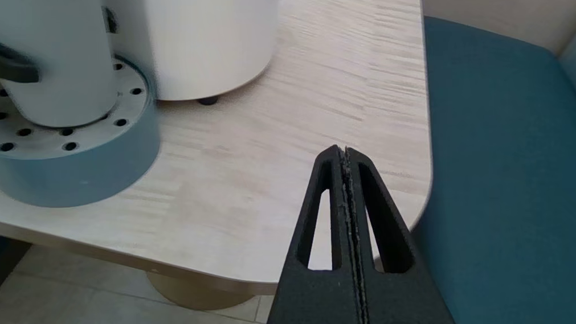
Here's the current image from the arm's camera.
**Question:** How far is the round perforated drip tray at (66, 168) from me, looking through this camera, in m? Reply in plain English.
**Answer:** In this image, the depth of the round perforated drip tray at (66, 168) is roughly 0.235m.

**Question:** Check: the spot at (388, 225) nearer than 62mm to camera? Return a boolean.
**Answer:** false

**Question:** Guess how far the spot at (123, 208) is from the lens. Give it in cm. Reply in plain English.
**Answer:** The distance from the camera to the spot at (123, 208) is 26.4cm.

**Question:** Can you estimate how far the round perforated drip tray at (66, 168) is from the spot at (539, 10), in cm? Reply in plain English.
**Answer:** The spot at (539, 10) and the round perforated drip tray at (66, 168) sit about 140.1cm from each other.

